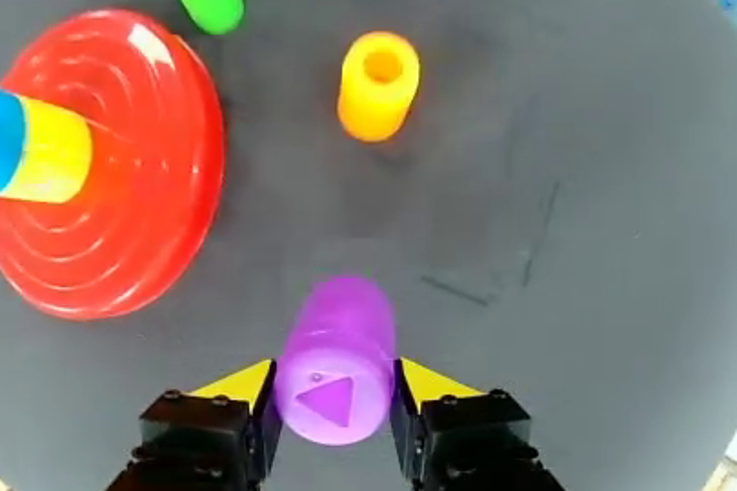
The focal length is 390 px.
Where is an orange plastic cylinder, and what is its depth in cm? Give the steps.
Location: (381, 64)
Edge pixels: (340, 82), (416, 91)
Apparent size = √((416 − 340)² + (91 − 82)²) = 77 px
True size ≈ 2.7 cm
Depth = focal length × true size ÷ apparent size = 390 × 2.7 ÷ 77 = 13.7 cm
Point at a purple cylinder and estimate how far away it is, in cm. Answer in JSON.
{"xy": [337, 375], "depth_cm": 7.8}
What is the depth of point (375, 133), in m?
0.169
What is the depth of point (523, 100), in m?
0.180
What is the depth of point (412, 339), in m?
0.182
